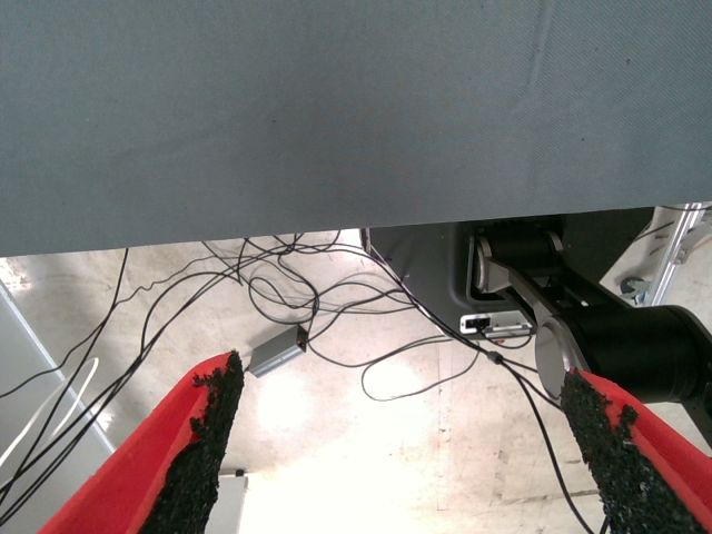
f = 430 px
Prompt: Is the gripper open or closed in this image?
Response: The gripper is open, with its two fingers spread widely apart.

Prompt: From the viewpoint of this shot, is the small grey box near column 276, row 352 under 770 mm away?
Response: Nope.

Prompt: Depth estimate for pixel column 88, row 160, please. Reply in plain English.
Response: The estimated depth of pixel column 88, row 160 from the camera is 221 mm.

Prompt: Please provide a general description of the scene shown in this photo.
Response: The photo shows two red gripper fingers with rough black inner surfaces above a pale, shiny floor. A wide grey surface fills the upper part of the view, and many tangled black cables lie below it near a small grey box. Black robotic equipment with cylindrical parts is visible on the right.

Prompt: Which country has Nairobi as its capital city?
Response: Kenya

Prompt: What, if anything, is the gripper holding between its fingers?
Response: The gripper is not holding anything between its fingers.

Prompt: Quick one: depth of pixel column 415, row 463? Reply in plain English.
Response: The camera sees pixel column 415, row 463 at a depth of 1993 mm.

